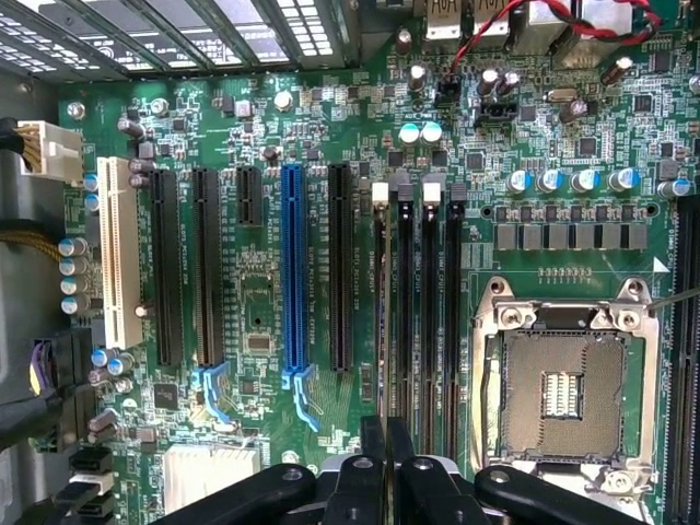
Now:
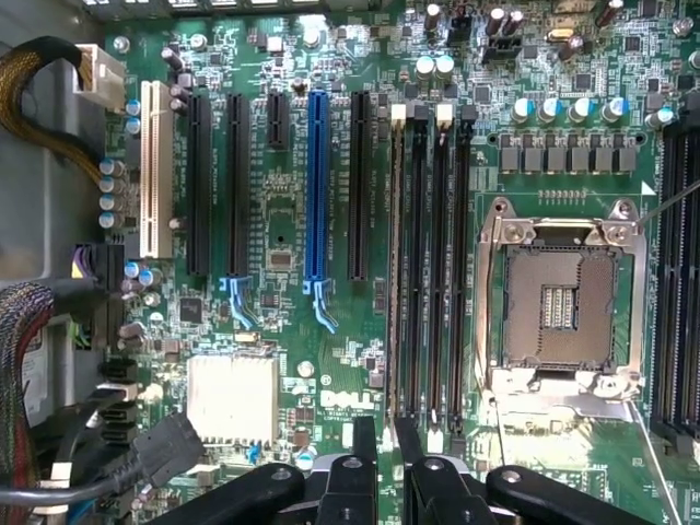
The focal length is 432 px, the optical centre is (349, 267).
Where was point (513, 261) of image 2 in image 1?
[511, 347]
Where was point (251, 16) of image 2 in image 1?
[215, 77]
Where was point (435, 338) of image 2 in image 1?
[428, 428]
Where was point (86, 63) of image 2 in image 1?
[32, 145]
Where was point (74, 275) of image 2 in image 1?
[31, 384]
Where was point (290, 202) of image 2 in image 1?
[266, 282]
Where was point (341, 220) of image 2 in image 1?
[322, 301]
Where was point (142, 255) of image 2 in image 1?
[108, 346]
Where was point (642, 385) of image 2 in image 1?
[654, 481]
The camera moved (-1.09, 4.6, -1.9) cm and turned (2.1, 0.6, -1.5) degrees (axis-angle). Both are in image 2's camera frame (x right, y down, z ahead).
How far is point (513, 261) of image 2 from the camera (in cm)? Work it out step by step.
Match in image 1: (511, 347)
Lens distortion: small
Without the rotation = (511, 347) rotated by (-2.1, -0.6, 1.5) degrees = (505, 367)
Disparity in y = 367 - 261 = 106 px
Pixels from centre = 367 - 267 = 100 px
Depth = (focal length × move down - pixels from centre × move ahead) / disparity = (432 × 4.6 - 100 × (-1.9)) / 106 = (1987.2 - (-190)) / 106 = 2177.2 / 106 = 20.5 cm
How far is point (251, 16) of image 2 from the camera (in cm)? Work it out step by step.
Match in image 1: (215, 77)
Lens distortion: small
Without the rotation = (215, 77) rotated by (-2.1, -0.6, 1.5) degrees = (217, 92)
Disparity in y = 92 - 16 = 76 px
Pixels from centre = 92 - 267 = -175 px
Depth = (focal length × move down - pixels from centre × move ahead) / disparity = (432 × 4.6 - (-175) × (-1.9)) / 76 = (1987.2 - 332.5) / 76 = 1654.7 / 76 = 21.8 cm
